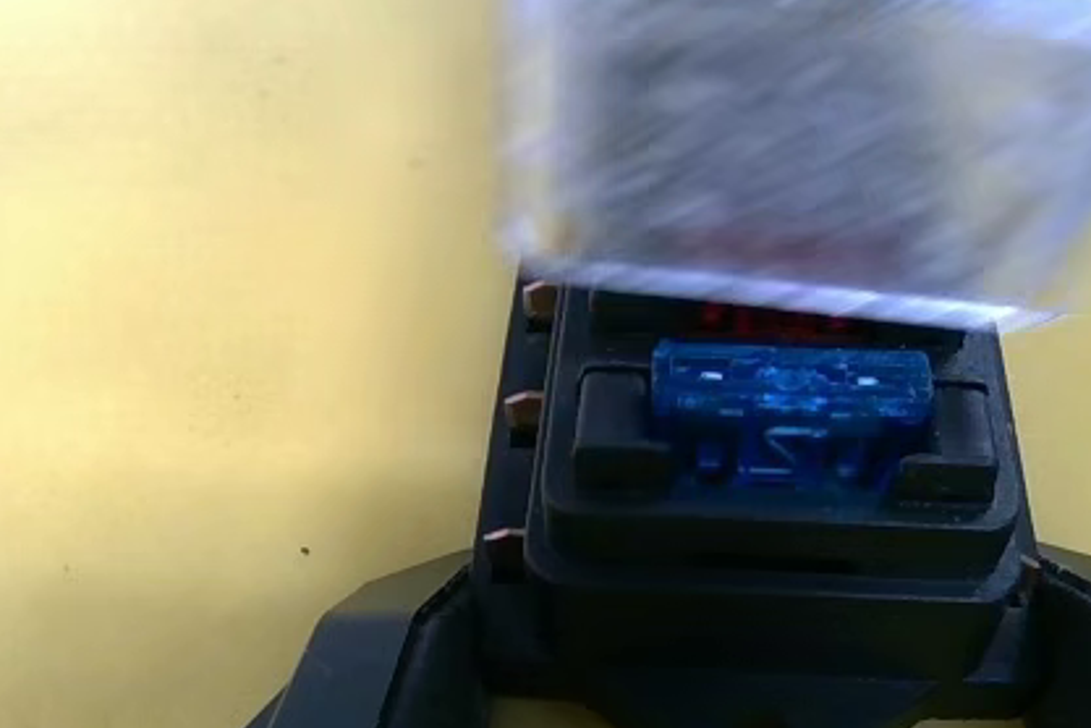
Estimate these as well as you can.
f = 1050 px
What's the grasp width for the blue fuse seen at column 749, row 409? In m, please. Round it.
Something like 0.01 metres.
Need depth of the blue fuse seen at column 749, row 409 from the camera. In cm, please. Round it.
The depth is 8 centimetres.
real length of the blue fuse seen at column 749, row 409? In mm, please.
20 millimetres end to end.
